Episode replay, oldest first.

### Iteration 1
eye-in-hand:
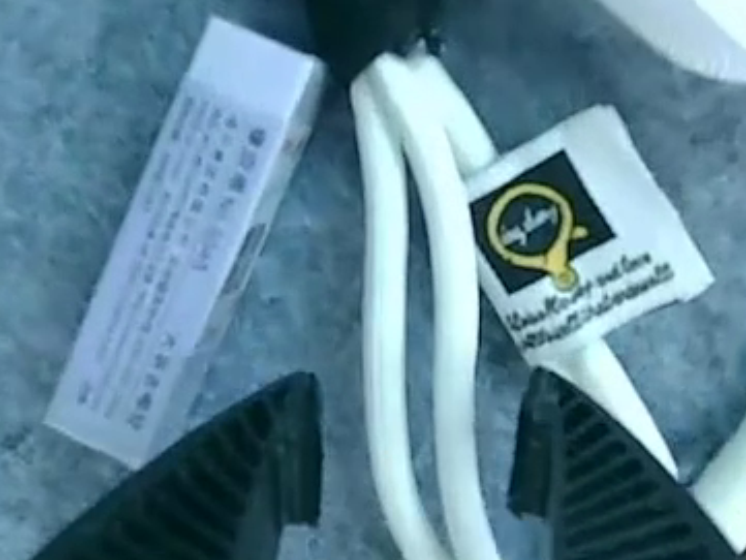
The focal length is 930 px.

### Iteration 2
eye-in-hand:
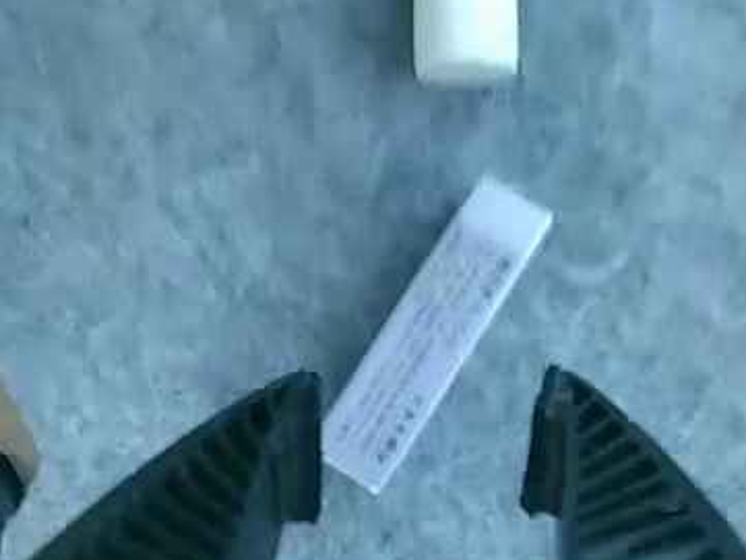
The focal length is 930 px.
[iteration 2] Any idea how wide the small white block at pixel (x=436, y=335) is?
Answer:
1.6 cm
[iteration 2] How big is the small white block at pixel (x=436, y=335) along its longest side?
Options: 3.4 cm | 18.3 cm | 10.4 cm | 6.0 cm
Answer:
6.0 cm
